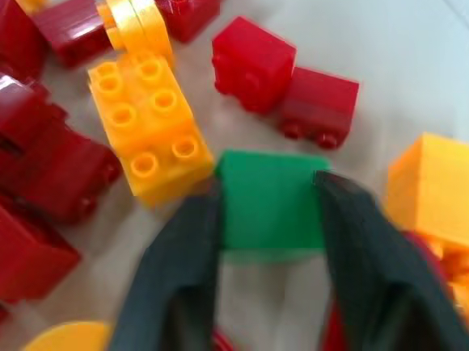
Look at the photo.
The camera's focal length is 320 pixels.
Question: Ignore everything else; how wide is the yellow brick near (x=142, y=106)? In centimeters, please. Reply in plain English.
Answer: My estimate is 2.8 centimetres.

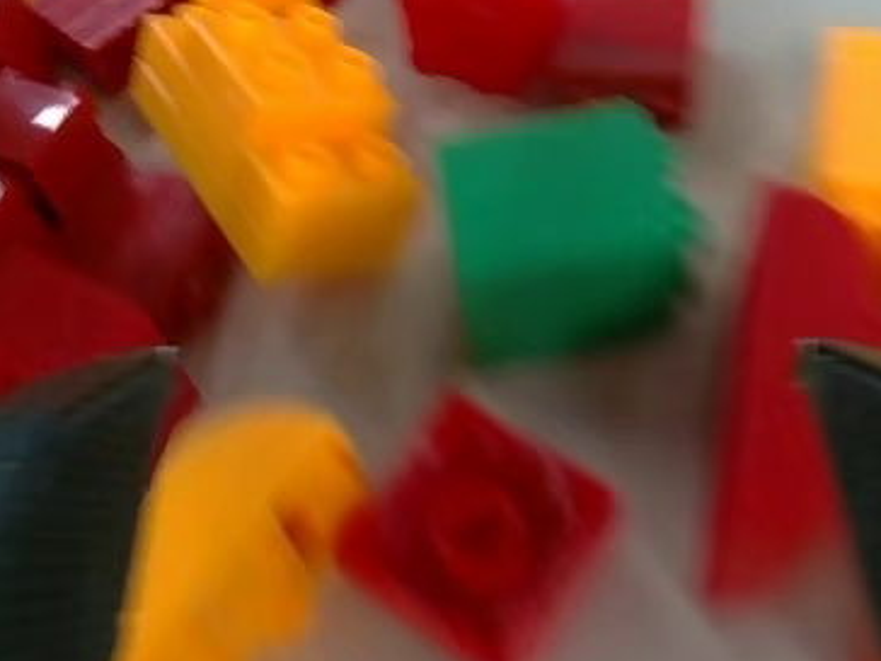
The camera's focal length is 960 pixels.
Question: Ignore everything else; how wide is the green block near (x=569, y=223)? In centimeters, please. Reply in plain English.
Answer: My estimate is 3.8 centimetres.

